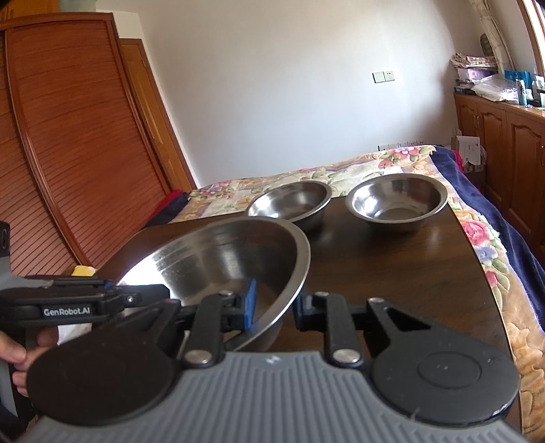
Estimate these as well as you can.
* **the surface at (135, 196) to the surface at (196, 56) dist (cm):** 148.8
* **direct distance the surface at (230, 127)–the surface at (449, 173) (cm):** 179.9
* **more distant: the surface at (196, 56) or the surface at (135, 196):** surface at (196, 56)
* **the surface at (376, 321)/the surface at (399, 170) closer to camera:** surface at (376, 321)
